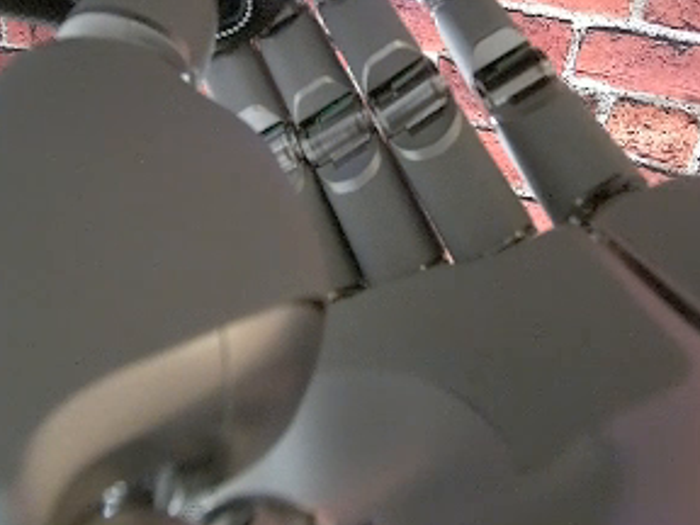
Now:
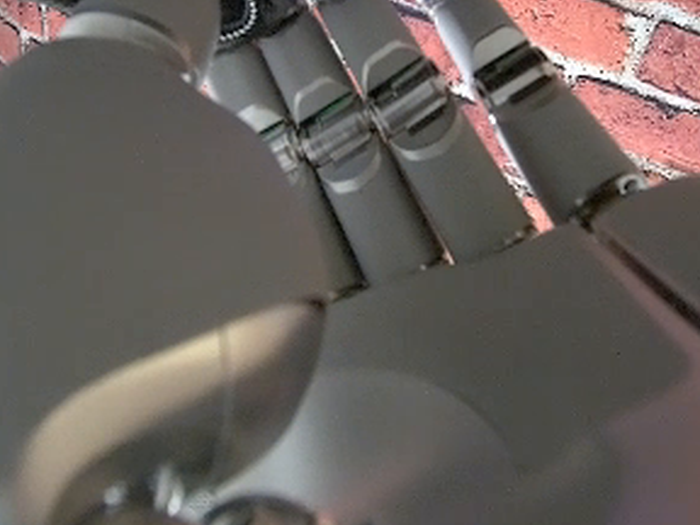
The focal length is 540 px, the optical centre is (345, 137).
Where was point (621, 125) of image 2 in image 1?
[635, 68]
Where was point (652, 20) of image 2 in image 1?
out of view
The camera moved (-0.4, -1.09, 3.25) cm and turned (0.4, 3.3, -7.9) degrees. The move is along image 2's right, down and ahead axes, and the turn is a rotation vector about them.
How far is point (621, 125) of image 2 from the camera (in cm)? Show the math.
Same point in image 1: (635, 68)
Lens distortion: small
With the camera's turn undone = (635, 68) rotated by (-0.4, -3.3, 7.9) degrees = (602, 111)
Disparity in x = 602 - 621 = -19 px
Pixels from centre = 602 - 345 = 257 px
Depth = (focal length * move right - pixels from centre * move ahead) / disparity = (540 * (-0.4) - 257 * 3.25) / (-19) = (-216 - 835.25) / (-19) = -1051.25 / (-19) = 55.3 cm
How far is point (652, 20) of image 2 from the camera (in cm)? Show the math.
Same point in image 1: out of view, so can't triangulate
Depth by eye: about 50.5 cm
